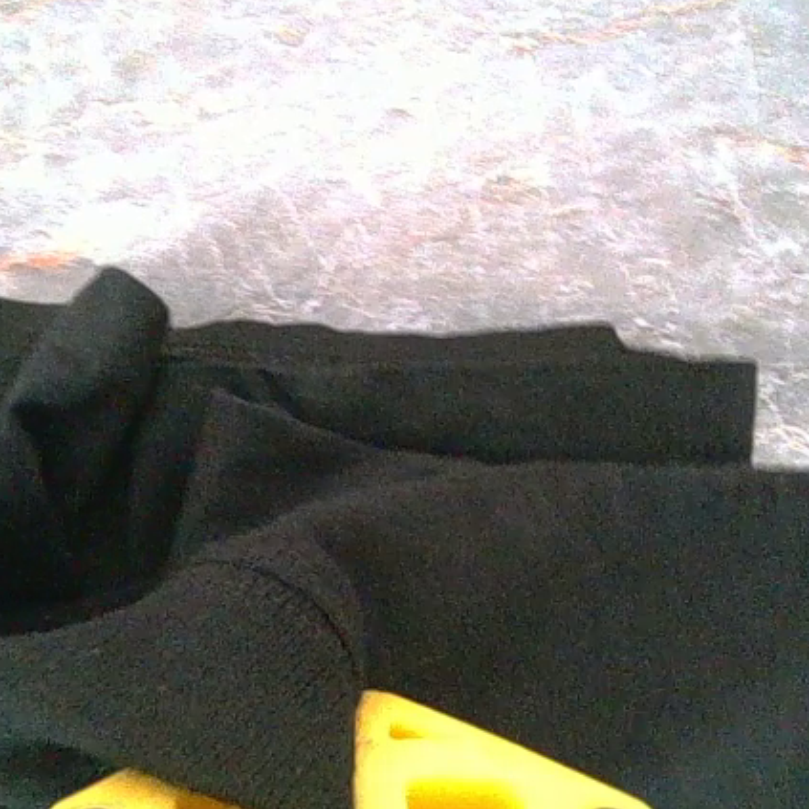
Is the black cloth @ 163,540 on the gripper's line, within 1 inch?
Nope
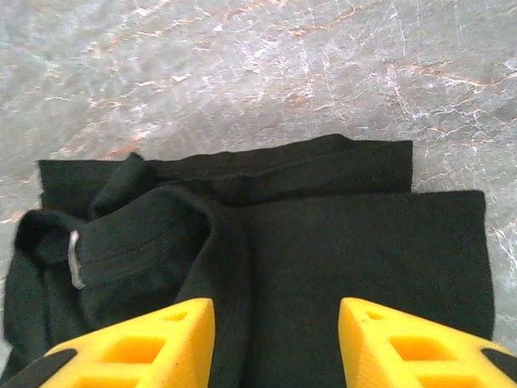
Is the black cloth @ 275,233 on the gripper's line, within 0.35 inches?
Nope
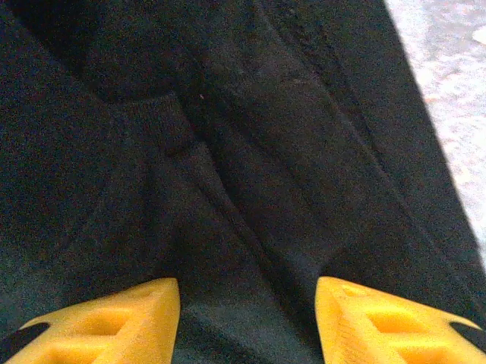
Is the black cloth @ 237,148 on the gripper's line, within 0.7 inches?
Nope
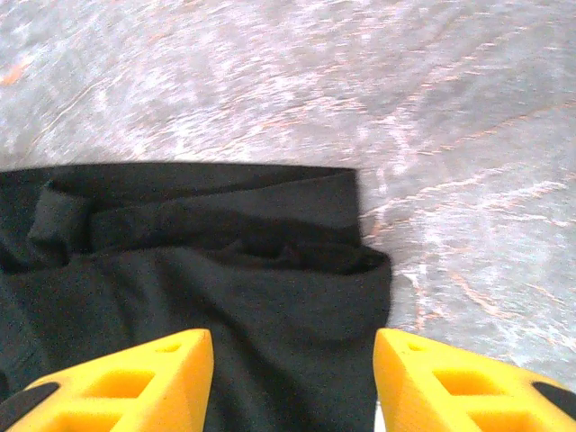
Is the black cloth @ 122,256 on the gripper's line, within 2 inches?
Nope
